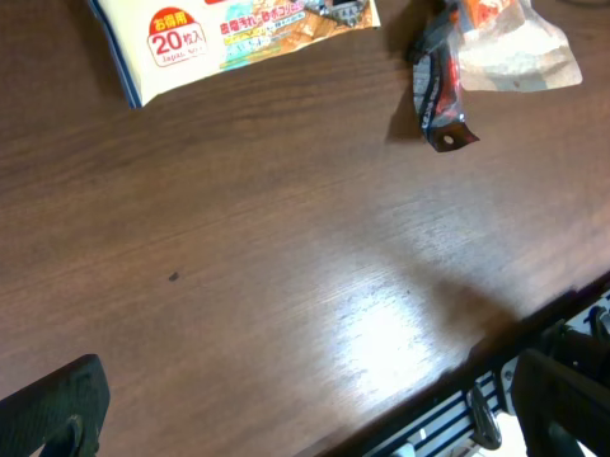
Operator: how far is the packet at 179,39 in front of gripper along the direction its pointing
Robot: Something like 0.242 meters.
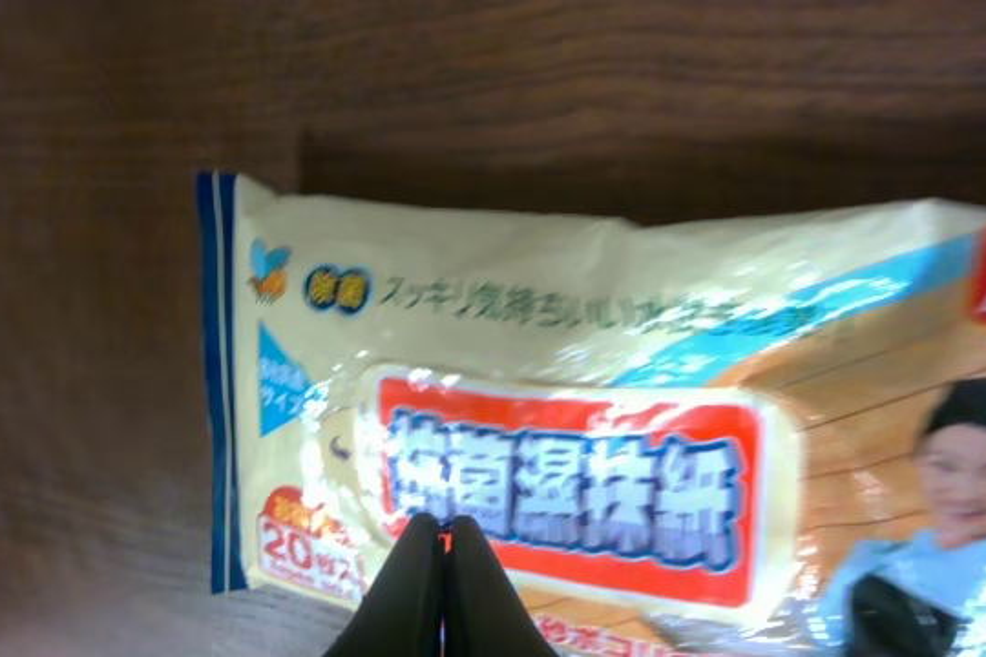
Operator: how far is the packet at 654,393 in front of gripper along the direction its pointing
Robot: Something like 0.034 meters.
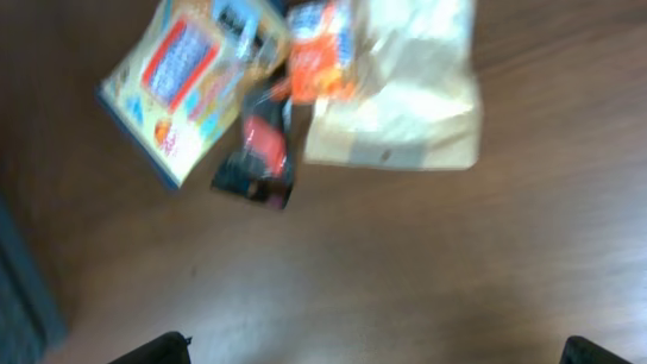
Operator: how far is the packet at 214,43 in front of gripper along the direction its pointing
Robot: Something like 0.317 meters.
